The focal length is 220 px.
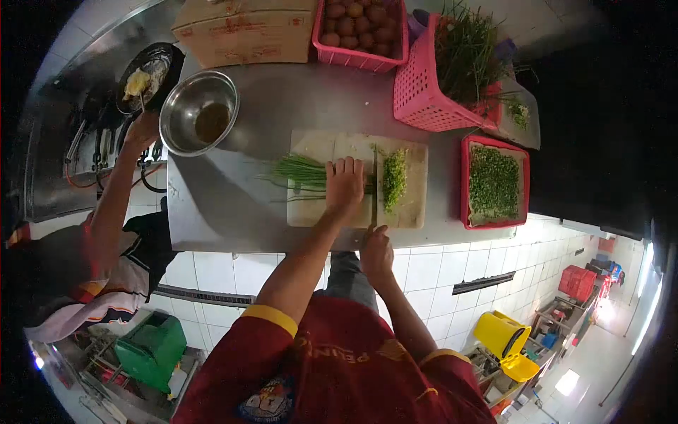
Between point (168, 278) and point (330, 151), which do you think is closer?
point (330, 151)

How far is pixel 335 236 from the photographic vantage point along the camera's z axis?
0.440 m

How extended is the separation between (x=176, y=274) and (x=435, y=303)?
6.782 feet

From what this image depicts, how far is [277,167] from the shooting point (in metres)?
0.481

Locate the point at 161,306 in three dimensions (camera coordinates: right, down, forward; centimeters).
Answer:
(-136.8, 69.5, 114.5)

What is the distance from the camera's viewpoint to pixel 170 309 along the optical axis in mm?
1170

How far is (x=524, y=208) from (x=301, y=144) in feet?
2.744

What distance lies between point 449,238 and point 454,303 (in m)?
1.518

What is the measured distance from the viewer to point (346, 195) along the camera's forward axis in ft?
1.511

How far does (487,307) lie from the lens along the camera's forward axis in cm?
183.4

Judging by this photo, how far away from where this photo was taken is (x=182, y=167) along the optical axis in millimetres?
430

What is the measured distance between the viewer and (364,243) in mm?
481

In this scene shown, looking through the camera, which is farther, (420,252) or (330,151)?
(420,252)

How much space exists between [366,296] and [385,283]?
0.197 meters

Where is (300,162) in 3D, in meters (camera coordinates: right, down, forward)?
(-0.086, -0.123, 0.482)

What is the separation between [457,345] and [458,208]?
2073 millimetres

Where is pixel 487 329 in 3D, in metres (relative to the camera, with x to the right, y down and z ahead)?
(1.639, 1.250, 1.730)

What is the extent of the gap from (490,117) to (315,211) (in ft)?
1.498

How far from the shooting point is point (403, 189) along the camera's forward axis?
53.0 centimetres

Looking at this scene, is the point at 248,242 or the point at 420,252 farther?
the point at 420,252

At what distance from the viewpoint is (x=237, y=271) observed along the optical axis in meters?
1.285
